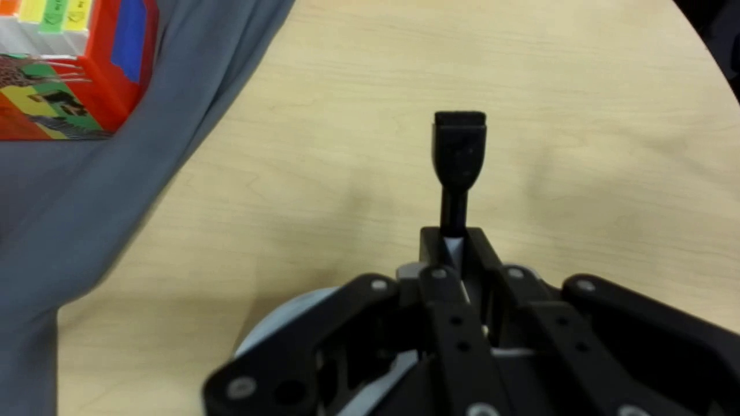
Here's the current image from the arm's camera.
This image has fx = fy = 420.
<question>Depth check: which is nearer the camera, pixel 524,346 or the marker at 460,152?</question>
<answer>Pixel 524,346</answer>
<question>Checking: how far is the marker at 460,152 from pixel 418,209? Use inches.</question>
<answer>7.7 in</answer>
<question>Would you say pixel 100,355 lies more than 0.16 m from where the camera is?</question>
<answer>Yes</answer>
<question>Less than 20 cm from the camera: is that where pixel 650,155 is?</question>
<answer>No</answer>
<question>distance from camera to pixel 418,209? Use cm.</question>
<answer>34.8 cm</answer>
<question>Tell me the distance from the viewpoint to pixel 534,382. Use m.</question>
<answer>0.087 m</answer>
